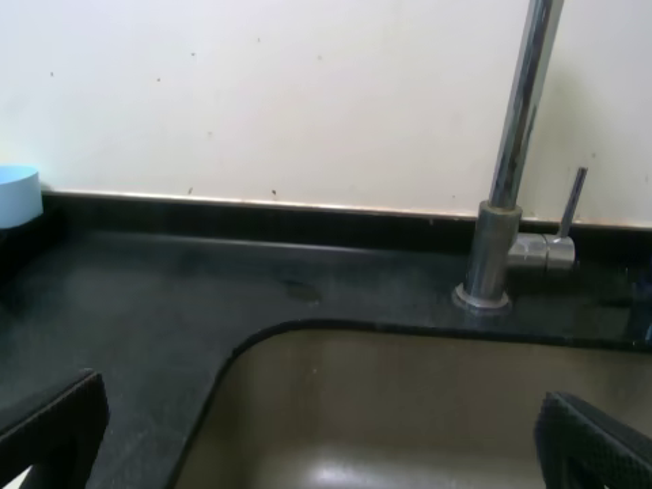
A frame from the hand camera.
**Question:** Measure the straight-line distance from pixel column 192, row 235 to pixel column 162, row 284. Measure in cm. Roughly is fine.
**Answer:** 10 centimetres

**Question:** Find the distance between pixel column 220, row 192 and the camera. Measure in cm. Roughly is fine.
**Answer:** 53 centimetres

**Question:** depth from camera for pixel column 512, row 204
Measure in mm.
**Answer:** 402 millimetres

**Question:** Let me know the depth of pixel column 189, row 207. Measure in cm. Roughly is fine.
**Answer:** 53 centimetres

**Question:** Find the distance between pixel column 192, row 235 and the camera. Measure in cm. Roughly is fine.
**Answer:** 54 centimetres

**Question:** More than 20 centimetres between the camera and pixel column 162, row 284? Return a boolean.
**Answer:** True

